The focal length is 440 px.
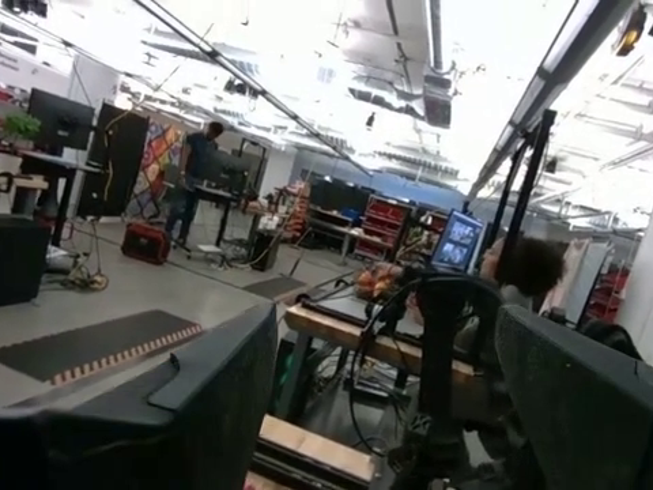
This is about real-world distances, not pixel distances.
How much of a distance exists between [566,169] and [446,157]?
132.6 cm

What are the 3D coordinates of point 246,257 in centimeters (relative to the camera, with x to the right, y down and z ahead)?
(-106.1, 17.5, 602.2)

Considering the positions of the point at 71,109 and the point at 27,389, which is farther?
the point at 71,109

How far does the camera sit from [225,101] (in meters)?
5.718

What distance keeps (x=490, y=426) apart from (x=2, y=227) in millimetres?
3441

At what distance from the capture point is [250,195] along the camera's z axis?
5784mm

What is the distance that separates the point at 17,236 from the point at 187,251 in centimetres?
269.3

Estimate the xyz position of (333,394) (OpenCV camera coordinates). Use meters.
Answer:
(0.048, 0.892, 2.630)

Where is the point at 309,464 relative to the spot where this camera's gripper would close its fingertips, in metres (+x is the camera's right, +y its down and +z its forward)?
(-0.046, 0.362, 0.653)

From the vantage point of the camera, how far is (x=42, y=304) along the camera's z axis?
3411 mm

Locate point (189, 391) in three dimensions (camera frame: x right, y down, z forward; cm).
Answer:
(-2.0, 2.1, 6.5)

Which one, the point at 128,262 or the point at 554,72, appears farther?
the point at 128,262

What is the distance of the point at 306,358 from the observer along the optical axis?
2021 millimetres

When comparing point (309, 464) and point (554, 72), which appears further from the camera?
point (554, 72)

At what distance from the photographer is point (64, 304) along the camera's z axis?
3509mm

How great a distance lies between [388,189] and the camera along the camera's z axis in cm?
549.7

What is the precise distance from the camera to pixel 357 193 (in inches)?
221.50

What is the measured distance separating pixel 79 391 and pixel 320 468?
213.6 centimetres

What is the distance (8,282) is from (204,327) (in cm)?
139.8

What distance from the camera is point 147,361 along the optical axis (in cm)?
294.0

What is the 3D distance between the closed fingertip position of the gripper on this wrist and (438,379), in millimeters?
608

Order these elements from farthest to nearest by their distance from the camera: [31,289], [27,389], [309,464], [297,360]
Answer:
[31,289], [27,389], [297,360], [309,464]

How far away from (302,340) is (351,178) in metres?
3.962

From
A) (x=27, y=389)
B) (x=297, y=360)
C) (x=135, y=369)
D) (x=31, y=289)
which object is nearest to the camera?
(x=297, y=360)

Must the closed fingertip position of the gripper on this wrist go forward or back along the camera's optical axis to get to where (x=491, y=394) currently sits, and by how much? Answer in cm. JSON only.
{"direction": "forward", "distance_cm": 56.4}

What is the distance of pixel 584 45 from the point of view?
1.946 metres

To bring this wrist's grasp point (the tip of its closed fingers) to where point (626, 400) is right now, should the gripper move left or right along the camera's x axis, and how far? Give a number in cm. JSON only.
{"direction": "right", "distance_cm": 2.6}
